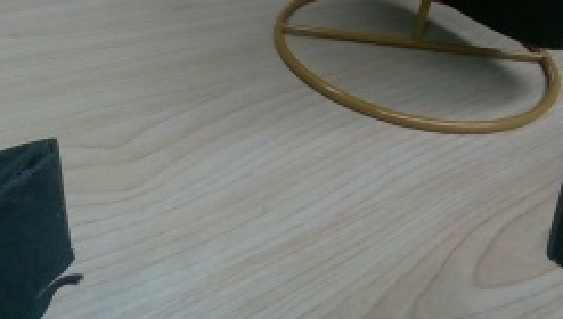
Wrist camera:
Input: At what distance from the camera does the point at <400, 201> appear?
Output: Close to 194 millimetres.
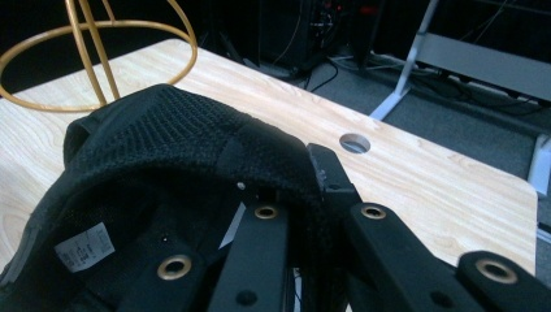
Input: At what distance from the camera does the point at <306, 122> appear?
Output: Close to 493 millimetres.
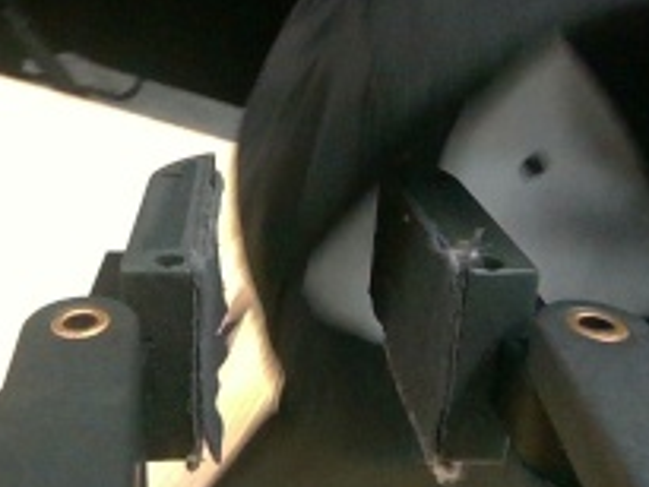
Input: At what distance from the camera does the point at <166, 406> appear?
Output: Close to 82 millimetres.
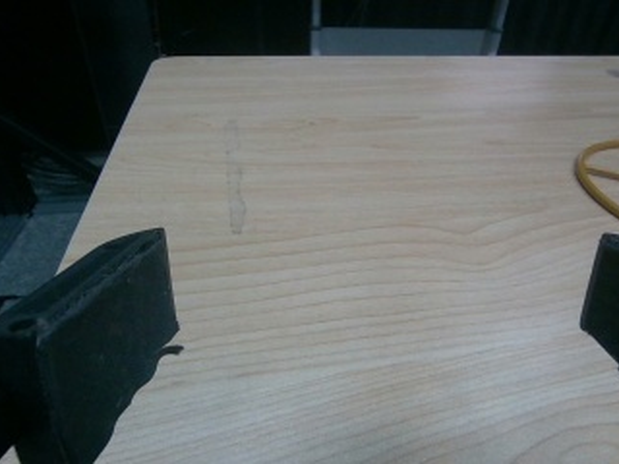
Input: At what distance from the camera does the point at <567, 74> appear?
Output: Close to 478 millimetres.
